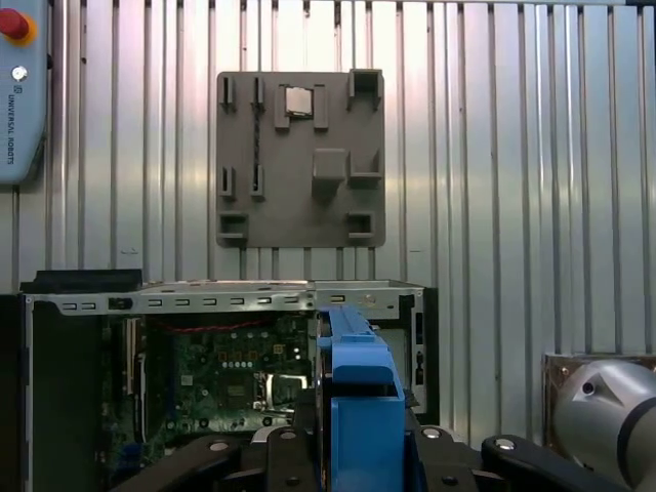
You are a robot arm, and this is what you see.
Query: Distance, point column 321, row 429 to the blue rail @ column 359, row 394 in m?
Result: 0.015 meters
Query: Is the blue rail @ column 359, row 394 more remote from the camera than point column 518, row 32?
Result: no
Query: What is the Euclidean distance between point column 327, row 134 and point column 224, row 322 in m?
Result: 0.275 meters
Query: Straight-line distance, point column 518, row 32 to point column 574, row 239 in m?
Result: 0.280 meters
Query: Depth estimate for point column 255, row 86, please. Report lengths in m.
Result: 0.491 meters
